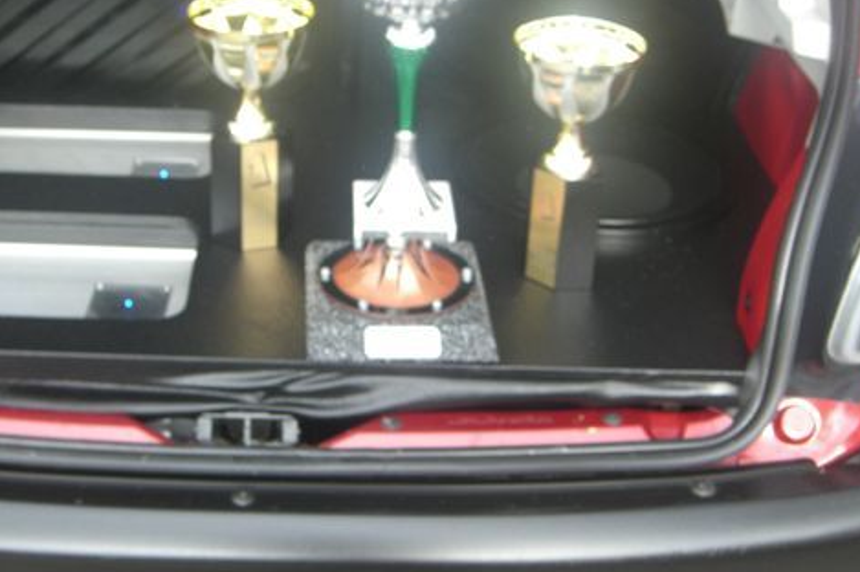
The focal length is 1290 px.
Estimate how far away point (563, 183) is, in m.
1.27
